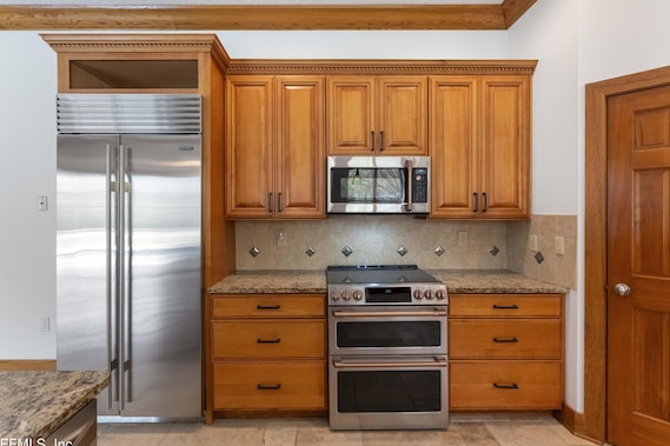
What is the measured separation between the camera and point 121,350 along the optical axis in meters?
2.36

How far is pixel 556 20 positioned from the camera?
2568 millimetres

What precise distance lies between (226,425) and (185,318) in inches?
30.2

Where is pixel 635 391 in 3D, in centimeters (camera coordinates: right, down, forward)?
(175, 98, 228)

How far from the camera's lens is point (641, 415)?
88.9 inches

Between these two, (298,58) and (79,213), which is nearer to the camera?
(79,213)

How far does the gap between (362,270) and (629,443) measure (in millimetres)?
1921

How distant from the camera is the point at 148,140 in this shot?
2311 millimetres

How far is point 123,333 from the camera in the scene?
92.9 inches

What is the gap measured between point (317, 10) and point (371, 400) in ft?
9.54

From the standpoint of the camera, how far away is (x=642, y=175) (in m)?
2.22

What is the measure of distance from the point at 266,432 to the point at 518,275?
83.8 inches

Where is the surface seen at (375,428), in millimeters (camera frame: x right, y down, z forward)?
(251, 1312, 2420)

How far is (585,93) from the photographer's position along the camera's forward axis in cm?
237

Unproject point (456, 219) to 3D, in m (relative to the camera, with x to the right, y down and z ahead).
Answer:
(0.91, -0.03, 2.87)

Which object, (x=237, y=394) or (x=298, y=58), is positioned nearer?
(x=237, y=394)

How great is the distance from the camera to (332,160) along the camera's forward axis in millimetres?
2724

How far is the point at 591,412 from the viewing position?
2.39 m

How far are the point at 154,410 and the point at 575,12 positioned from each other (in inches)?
146

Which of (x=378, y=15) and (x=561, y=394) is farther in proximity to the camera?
(x=378, y=15)

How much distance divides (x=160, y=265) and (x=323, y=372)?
1.26 metres
